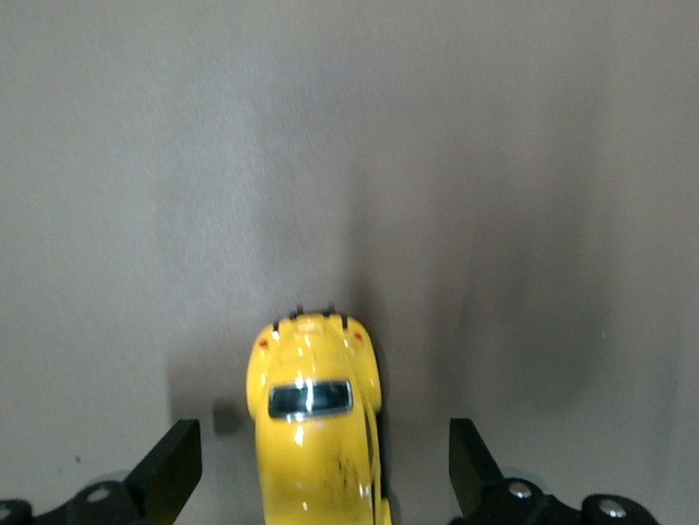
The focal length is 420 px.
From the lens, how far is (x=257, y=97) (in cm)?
14.9

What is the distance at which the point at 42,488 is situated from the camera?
0.542ft

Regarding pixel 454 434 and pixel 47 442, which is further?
pixel 47 442

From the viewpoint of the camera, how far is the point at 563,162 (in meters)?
0.155

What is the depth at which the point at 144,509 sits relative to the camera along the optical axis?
0.111 m

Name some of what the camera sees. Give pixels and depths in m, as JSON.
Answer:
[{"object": "car", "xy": [318, 420], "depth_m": 0.129}]

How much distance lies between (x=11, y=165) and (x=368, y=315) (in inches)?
5.49

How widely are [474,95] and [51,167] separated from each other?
0.154 m

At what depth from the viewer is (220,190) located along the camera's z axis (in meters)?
0.153

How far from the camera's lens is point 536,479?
0.558ft

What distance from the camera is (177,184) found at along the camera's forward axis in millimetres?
152

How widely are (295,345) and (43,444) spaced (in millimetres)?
113

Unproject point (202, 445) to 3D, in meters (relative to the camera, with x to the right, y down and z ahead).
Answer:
(-0.059, 0.070, 0.165)

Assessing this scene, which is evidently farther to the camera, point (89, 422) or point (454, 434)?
point (89, 422)

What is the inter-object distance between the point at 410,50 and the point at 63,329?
16.3 cm

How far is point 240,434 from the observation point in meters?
0.165

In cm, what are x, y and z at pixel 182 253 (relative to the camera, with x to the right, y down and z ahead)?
(-6.2, -0.5, 15.5)
